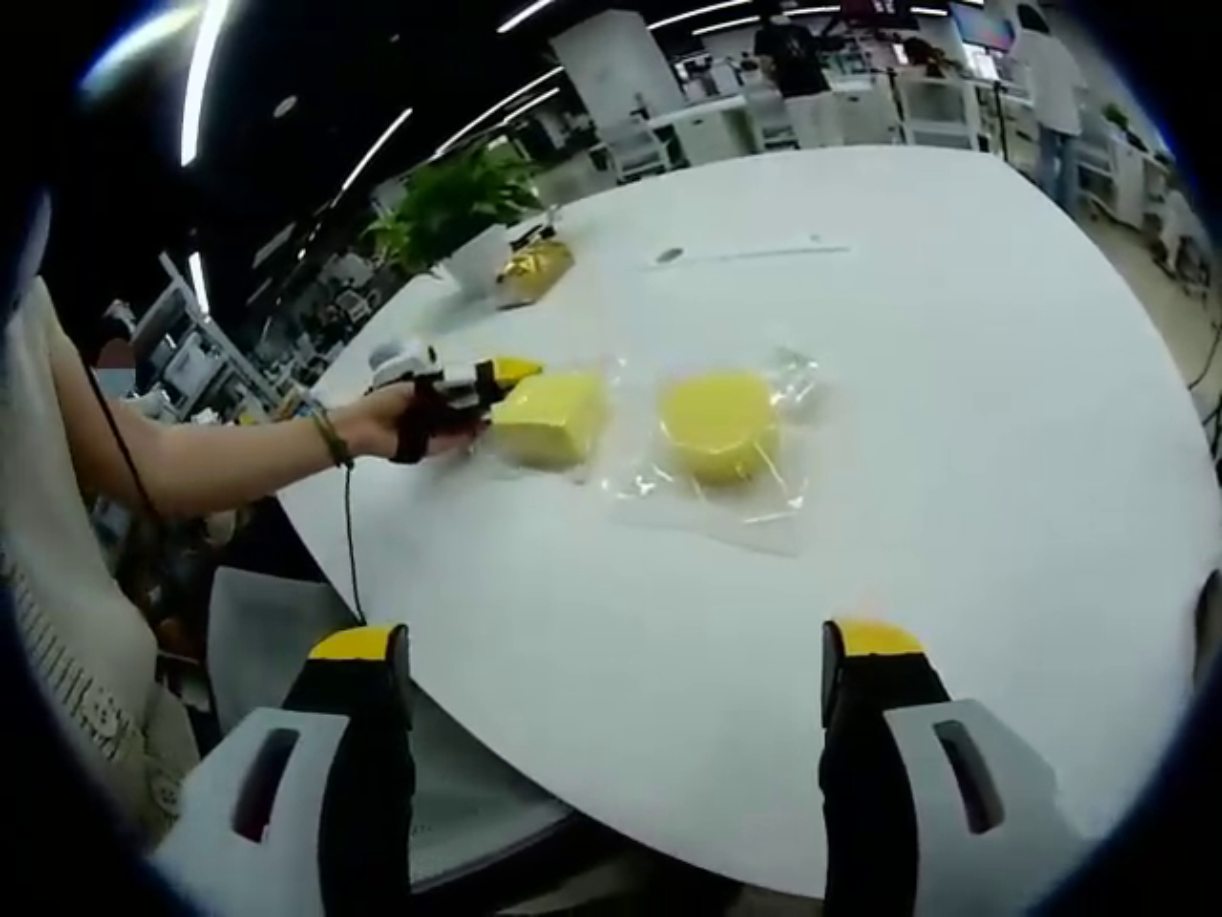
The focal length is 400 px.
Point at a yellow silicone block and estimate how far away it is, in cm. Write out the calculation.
Location: (718, 415)
Opposite edges: (663, 427), (778, 427)
Apparent size = 778 - 663 = 115 px
Physical size: about 7.8 cm
Distance = focal length * physical size / apparent size = 400 * 7.8 / 115 = 27.1 cm
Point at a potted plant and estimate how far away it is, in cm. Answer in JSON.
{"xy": [455, 211], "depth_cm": 63.9}
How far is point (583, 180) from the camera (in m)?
4.343
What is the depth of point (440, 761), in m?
0.213
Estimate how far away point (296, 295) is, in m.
4.016
